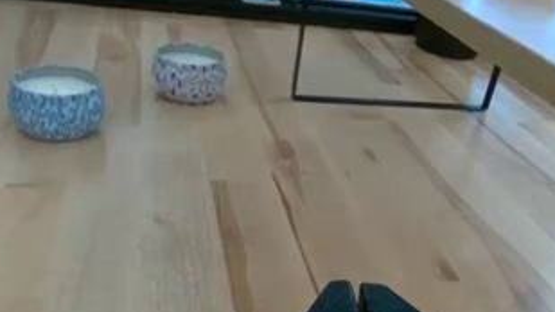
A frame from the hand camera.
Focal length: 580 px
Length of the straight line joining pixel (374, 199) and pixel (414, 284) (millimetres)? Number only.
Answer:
88
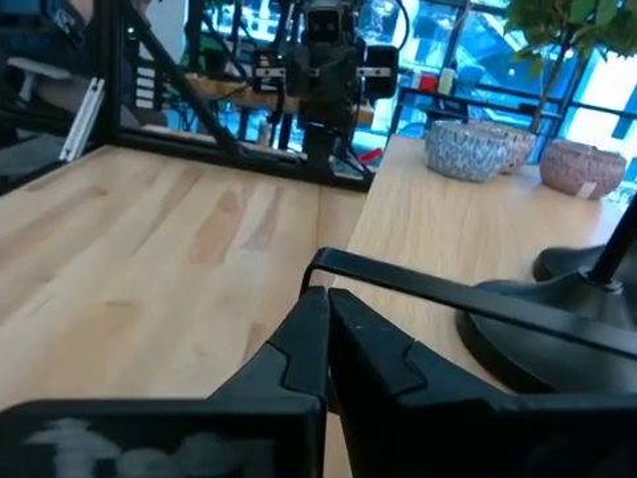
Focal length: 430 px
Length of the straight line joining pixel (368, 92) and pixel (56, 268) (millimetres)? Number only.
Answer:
406
